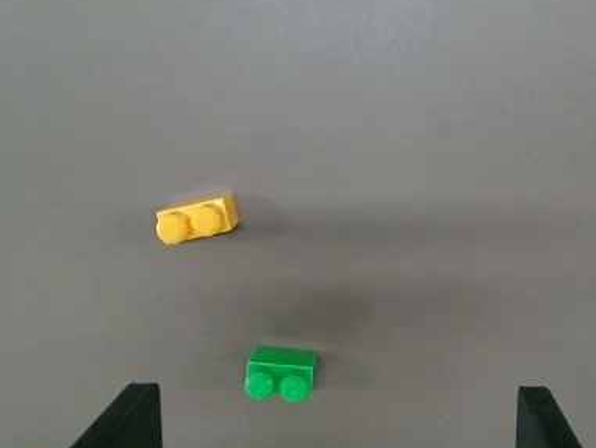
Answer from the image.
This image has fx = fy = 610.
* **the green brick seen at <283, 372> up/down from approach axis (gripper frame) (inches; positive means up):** -6.3
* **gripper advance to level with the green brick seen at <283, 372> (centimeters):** 38.7
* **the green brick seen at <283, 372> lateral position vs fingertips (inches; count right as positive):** -3.2
